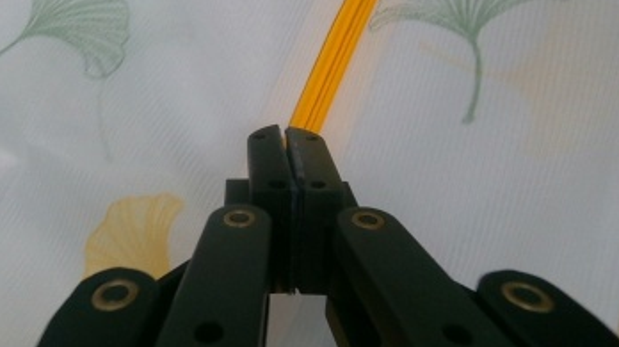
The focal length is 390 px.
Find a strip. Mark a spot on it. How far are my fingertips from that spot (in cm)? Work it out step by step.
Where the fingertips would meet: at (273, 154), depth ≈ 10.8 cm
Strip: at (337, 41), depth ≈ 13.1 cm
Forward = object depth - fingertip depth = 13.1 - 10.8 = 2.3 cm
Right of the fingertips ≈ 2.3 cm
Down from the fingertips ≈ -3.9 cm
Straight-line distance = √(forward² + right² + down²) = √(2.3² + 2.3² + (-3.9)²) = 5.1 cm
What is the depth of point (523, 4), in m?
0.137
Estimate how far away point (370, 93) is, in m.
0.127
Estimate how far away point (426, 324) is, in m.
0.049
